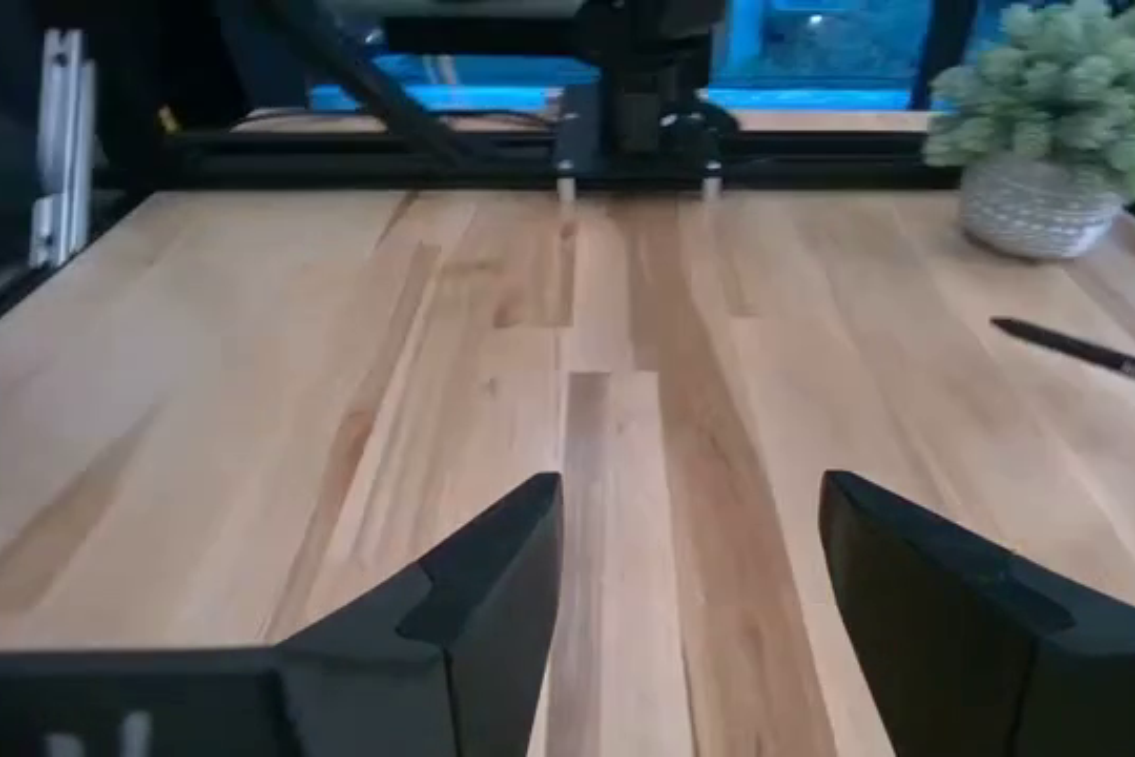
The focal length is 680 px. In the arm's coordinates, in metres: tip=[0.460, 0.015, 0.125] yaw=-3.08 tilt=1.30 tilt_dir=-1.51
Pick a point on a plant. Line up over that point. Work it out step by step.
Plant: at (1064, 127)
Spot straight below the gripper: below the image
Error right in the image ≈ 0.220 m
Error up in the image ≈ 0.298 m
Image right, in the arm's axes = (cos(yaw), sin(yaw)) = (cos(-3.08), sin(-3.08)) = (-0.998, -0.062)
Image up, in the arm's axes = (-sin(yaw), cos(yaw)) = (0.062, -0.998)
Move = error right × image right + error up × image up = 0.220 × (-0.998, -0.062) + 0.298 × (0.062, -0.998) = (-0.201, -0.311) m
Goal = tip + move = (0.460, 0.015) + (-0.201, -0.311) = (0.259, -0.296) m
Distance to move = √((-0.201)² + (-0.311)²) = 0.370 m
Lined up before moving (within 0.02 m)? 0.370 ≥ 0.02, so no
